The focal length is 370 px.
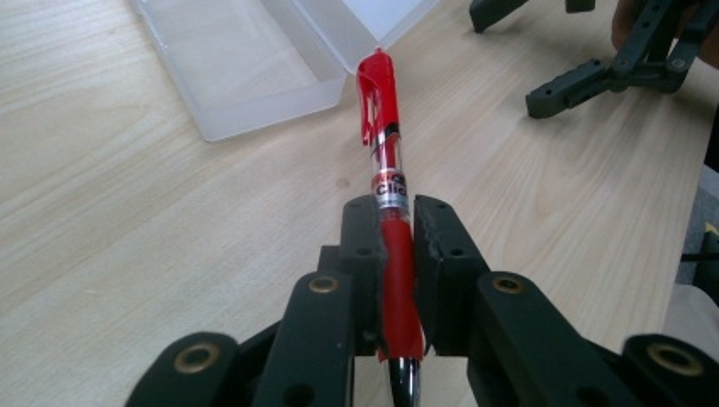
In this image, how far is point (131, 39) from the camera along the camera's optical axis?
0.18m

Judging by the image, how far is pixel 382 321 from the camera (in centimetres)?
8.6

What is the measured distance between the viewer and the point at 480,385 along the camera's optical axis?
70 millimetres

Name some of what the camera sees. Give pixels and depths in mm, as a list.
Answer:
- red pen [389, 182]: 114 mm

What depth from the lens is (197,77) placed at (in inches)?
6.99

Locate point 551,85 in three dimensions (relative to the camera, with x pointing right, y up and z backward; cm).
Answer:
(10.6, 6.4, -20.0)

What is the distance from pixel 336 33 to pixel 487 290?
0.16 meters

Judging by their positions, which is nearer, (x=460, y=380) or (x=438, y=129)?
(x=460, y=380)

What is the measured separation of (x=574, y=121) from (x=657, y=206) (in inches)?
2.64

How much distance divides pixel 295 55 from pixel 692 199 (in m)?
0.25

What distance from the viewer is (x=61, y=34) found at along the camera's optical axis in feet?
0.57

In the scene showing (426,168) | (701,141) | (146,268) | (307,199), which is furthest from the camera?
(701,141)

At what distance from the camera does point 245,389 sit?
0.06 m

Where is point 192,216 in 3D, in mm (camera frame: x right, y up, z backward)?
(-64, -5, -142)

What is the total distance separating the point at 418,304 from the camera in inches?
3.47

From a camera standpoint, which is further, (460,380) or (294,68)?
(294,68)

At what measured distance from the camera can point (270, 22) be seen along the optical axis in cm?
21.0

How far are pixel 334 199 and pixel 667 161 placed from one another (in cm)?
21.9
